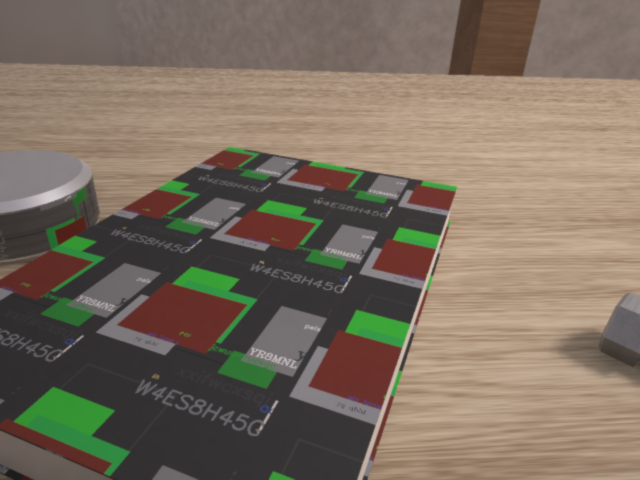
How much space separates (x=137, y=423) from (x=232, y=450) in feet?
0.098

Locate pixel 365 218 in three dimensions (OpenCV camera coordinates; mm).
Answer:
(24, -11, 260)

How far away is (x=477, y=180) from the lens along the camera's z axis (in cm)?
38.1

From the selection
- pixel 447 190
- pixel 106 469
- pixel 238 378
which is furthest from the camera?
pixel 447 190

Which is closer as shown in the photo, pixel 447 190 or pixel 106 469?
pixel 106 469

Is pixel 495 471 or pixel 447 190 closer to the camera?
pixel 495 471

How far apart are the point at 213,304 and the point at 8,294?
0.080 metres

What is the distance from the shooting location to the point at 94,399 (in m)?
0.148

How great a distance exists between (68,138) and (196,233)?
261 mm

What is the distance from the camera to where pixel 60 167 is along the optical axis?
0.279 metres

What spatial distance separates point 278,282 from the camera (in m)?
0.205

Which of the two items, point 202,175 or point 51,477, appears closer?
point 51,477

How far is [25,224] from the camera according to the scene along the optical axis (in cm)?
24.4

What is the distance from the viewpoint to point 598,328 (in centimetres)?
22.8

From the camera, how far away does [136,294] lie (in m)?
0.194

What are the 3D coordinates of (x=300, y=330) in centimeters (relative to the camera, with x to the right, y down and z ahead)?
(-0.7, 3.3, 17.9)

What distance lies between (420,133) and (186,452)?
0.408 metres

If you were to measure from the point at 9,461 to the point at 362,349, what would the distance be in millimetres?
117

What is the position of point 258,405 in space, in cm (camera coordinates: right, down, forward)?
(-1.9, 5.0, 14.8)

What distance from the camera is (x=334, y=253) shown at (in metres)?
0.227

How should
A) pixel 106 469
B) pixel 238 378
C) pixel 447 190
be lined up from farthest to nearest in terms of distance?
pixel 447 190 → pixel 238 378 → pixel 106 469

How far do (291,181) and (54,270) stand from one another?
0.465ft

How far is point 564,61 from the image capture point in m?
2.105
